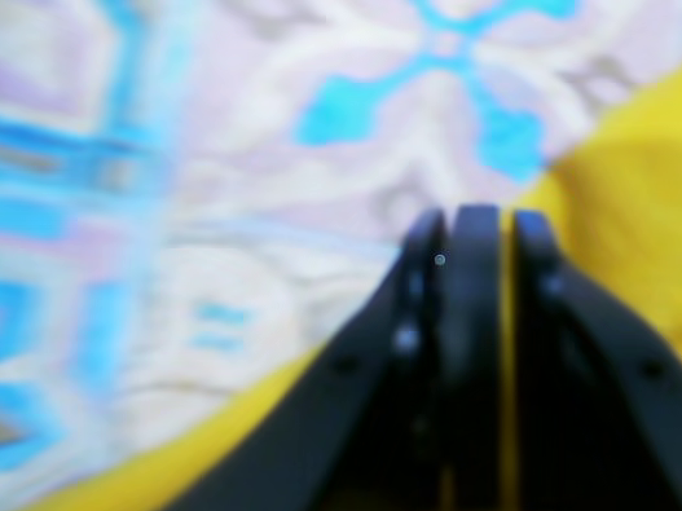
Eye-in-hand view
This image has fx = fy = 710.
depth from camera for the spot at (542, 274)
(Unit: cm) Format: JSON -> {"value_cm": 9.4}
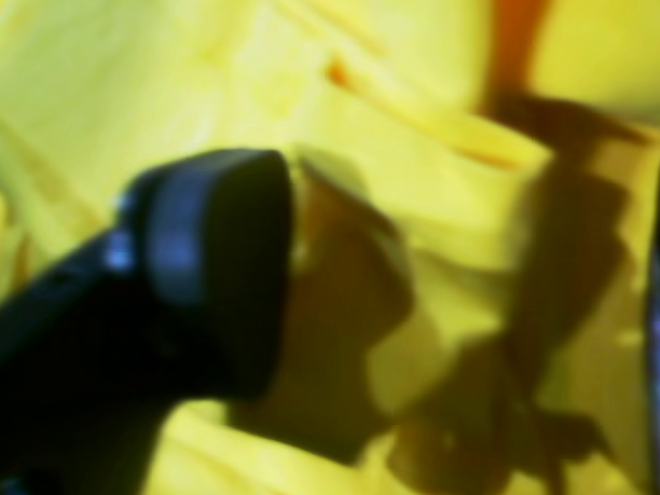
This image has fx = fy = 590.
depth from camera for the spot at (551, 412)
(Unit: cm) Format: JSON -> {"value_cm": 9.3}
